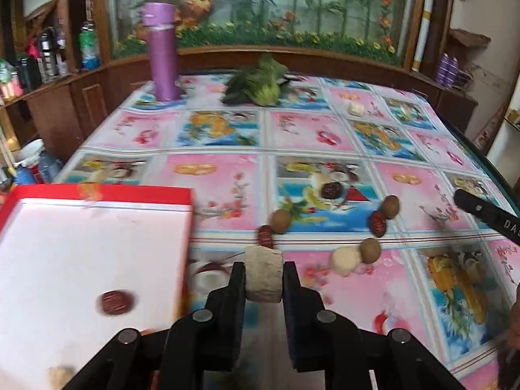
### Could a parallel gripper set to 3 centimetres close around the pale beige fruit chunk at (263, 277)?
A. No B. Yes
B

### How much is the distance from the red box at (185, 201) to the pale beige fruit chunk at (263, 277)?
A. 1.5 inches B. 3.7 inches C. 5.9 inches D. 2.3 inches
C

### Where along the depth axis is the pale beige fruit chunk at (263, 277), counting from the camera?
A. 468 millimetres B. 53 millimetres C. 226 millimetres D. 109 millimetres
D

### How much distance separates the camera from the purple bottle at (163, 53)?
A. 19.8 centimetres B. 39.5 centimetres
B

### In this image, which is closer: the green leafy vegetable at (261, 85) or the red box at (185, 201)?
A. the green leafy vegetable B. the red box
B

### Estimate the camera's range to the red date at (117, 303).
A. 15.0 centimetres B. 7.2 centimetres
A

